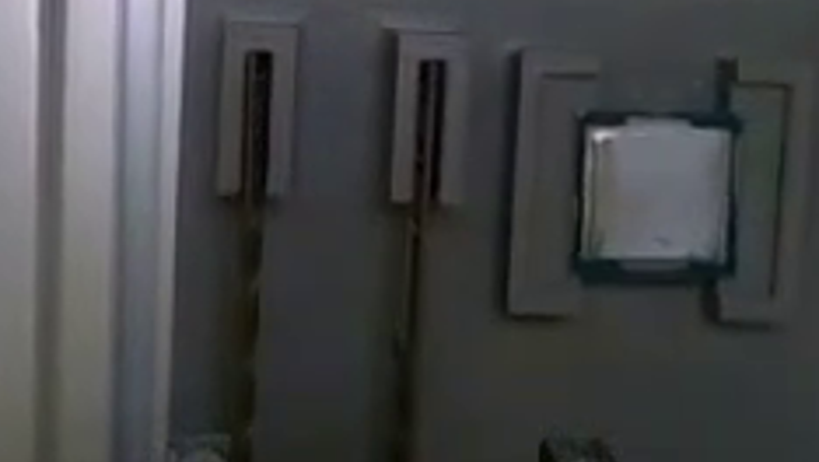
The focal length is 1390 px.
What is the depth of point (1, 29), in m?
0.31
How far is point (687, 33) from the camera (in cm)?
30.6
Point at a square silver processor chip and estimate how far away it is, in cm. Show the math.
Location: (656, 173)
Opposite edges: (656, 117), (656, 274)
Size in the image = 274 - 117 = 157 px
Actual size ≈ 3.5 cm
Depth = focal length × actual size / size in the image = 1390 × 3.5 / 157 = 31.0 cm
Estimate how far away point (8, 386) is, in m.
0.32
